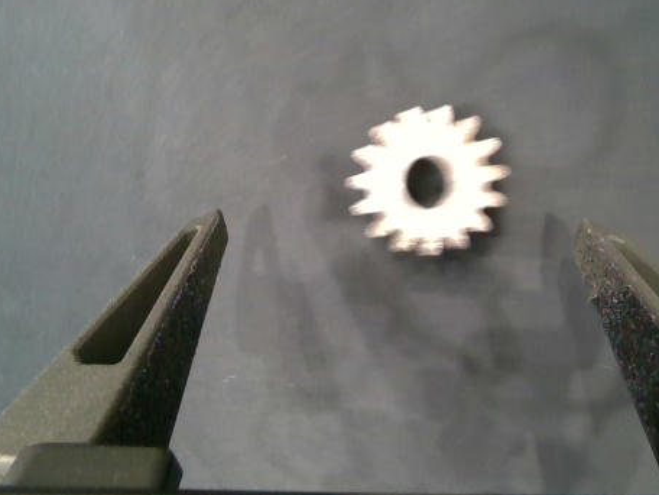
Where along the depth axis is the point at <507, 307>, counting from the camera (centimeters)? 16.5 centimeters.
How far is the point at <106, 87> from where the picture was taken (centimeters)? The camera is 17.2 centimeters from the point at <106, 87>.
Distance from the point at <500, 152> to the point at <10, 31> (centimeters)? Roughly 17.8 centimeters.
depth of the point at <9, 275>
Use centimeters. The depth is 19.1 centimeters.
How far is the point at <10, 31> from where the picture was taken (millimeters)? About 173 millimeters.
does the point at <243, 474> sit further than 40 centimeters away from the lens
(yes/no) no
